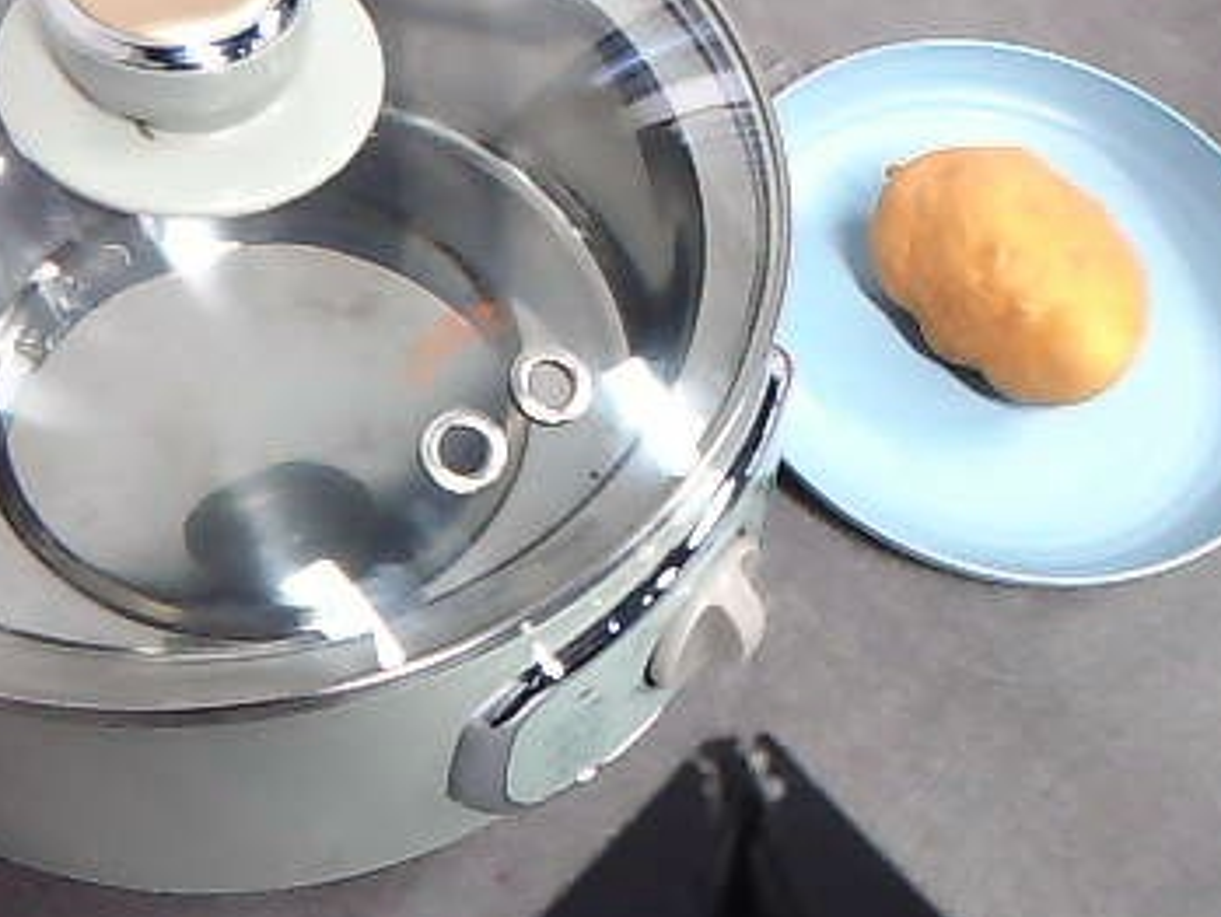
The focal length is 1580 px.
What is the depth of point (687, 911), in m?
0.099
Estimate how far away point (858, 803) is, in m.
0.433
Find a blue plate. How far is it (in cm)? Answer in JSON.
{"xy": [1121, 484], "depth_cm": 48.9}
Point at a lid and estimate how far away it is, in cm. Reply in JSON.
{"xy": [71, 414], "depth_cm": 37.9}
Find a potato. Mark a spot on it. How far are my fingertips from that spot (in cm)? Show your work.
Where the fingertips would meet: at (738, 788), depth ≈ 13.3 cm
Potato: at (1012, 271), depth ≈ 45.9 cm
Ahead = object depth - fingertip depth = 45.9 - 13.3 = 32.6 cm
Right of the fingertips ≈ 7.9 cm
Down from the fingertips ≈ -8.4 cm
Distance = sqrt(ahead^2 + right^2 + down^2) = sqrt(32.6^2 + 7.9^2 + (-8.4)^2) = 34.6 cm
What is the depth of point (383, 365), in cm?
35.9
